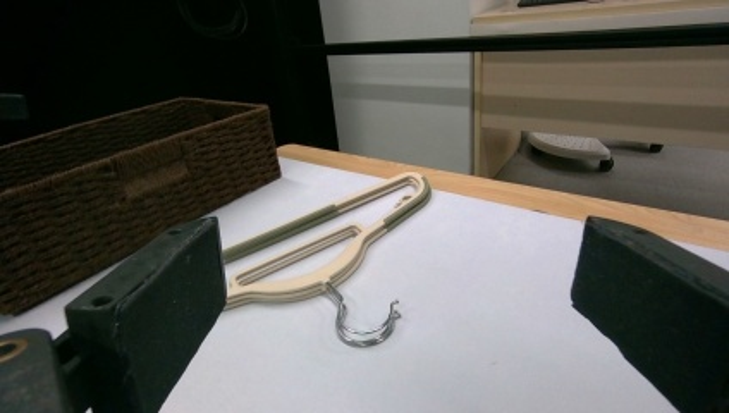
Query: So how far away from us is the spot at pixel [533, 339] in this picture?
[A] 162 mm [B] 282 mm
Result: B
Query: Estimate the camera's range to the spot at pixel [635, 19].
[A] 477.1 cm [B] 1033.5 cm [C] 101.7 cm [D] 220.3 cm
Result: C
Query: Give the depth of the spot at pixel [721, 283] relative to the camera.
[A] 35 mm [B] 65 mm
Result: B
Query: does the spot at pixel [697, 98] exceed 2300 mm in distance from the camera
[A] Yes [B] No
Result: B
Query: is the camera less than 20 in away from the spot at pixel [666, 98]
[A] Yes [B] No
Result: B
